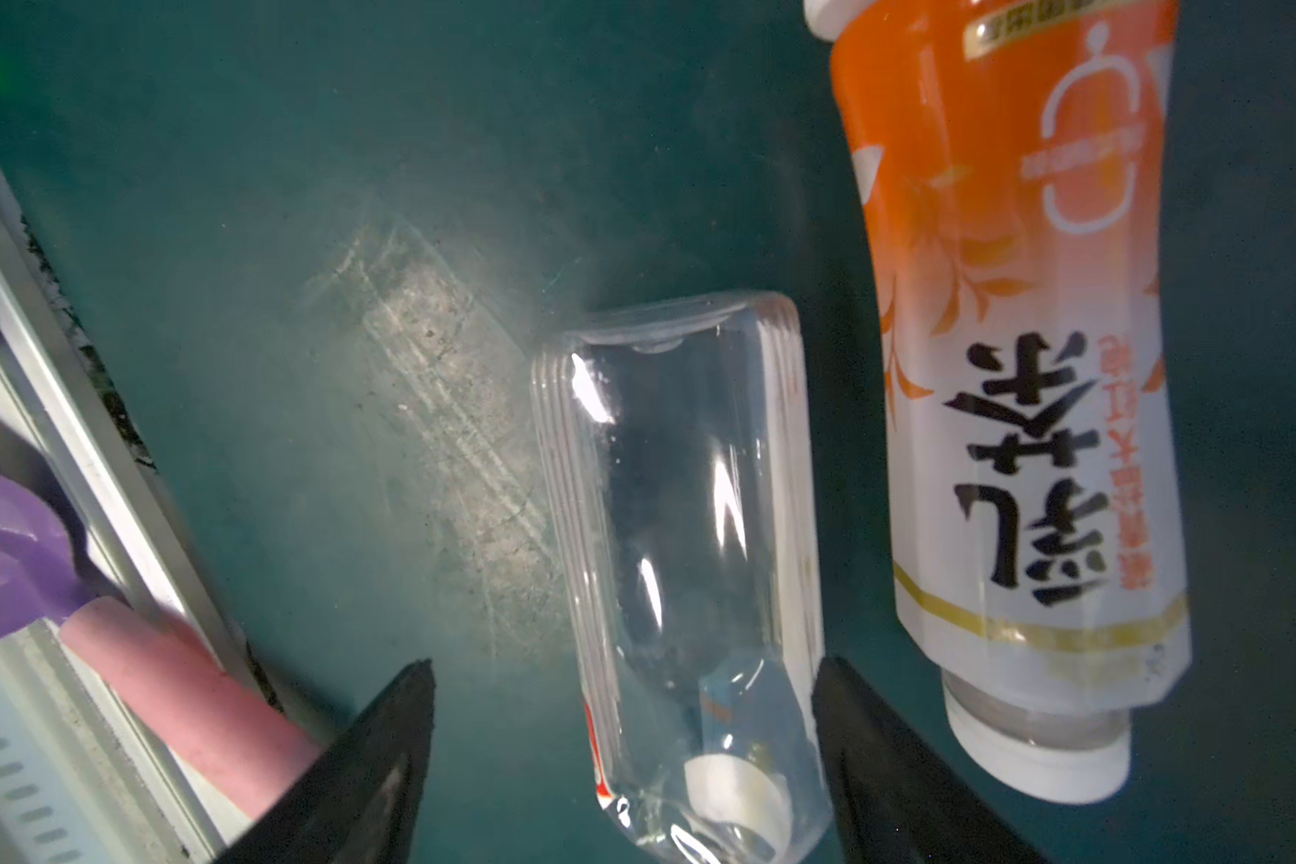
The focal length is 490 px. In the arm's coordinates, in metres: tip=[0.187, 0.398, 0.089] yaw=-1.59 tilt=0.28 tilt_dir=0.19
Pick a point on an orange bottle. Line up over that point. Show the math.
Orange bottle: at (1000, 102)
Where the gripper would land: (622, 519)
Error right in the picture ≈ 0.071 m
Error up in the picture ≈ 0.101 m
Picture right, in the arm's axes = (cos(yaw), sin(yaw)) = (cos(-1.59), sin(-1.59)) = (-0.019, -1.000)
Picture up, in the arm's axes = (-sin(yaw), cos(yaw)) = (1.000, -0.019)
Move = error right × picture right + error up × picture up = 0.071 × (-0.019, -1.000) + 0.101 × (1.000, -0.019) = (0.100, -0.073) m
New position = tip + move = (0.187, 0.398) + (0.100, -0.073) = (0.287, 0.325) m
Distance to move = √(0.100² + (-0.073)²) = 0.124 m
Lined up to begin with (within 0.02 m)? 0.124 ≥ 0.02, so no
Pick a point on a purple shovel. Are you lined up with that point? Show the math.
Purple shovel: at (27, 588)
Where the gripper would land: (622, 519)
Error right in the picture ≈ -0.213 m
Error up in the picture ≈ -0.028 m
Picture right, in the arm's axes = (cos(yaw), sin(yaw)) = (cos(-1.59), sin(-1.59)) = (-0.019, -1.000)
Picture up, in the arm's axes = (-sin(yaw), cos(yaw)) = (1.000, -0.019)
Move = error right × picture right + error up × picture up = -0.213 × (-0.019, -1.000) + (-0.028) × (1.000, -0.019) = (-0.024, 0.214) m
New position = tip + move = (0.187, 0.398) + (-0.024, 0.214) = (0.163, 0.612) m
Distance to move = √((-0.024)² + 0.214²) = 0.215 m
Lined up (within 0.02 m)? 0.215 ≥ 0.02, so no
